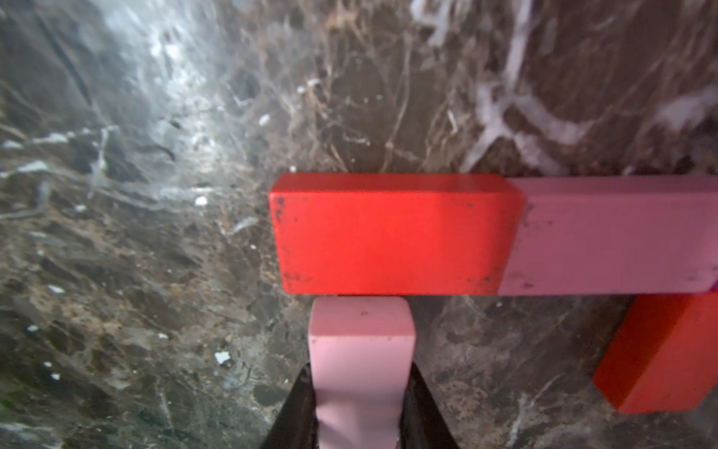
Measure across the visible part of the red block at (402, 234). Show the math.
Real span ~ 6.1 cm
Opposite edges: (274, 233), (514, 235)
Span in pixels = sqrt((514 - 274)**2 + (235 - 233)**2) = 240 px
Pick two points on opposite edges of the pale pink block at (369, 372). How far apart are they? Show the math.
Real span ~ 2.9 cm
Opposite edges: (311, 372), (409, 372)
Span in pixels = 409 - 311 = 98 px
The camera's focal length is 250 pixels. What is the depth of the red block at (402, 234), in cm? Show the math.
Distance from the camera = focal length * real span / span in pixels = 250 * 6.1 / 240 = 6.4 cm
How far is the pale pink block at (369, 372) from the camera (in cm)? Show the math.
Distance from the camera = focal length * real span / span in pixels = 250 * 2.9 / 98 = 7.4 cm
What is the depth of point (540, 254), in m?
0.07
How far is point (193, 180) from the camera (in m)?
0.07
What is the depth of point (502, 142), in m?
0.07
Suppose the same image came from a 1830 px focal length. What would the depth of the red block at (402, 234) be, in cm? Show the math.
Distance from the camera = focal length * real span / span in pixels = 1830 * 6.1 / 240 = 46.5 cm
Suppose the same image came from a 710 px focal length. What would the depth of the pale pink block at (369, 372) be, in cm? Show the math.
Distance from the camera = focal length * real span / span in pixels = 710 * 2.9 / 98 = 21.0 cm
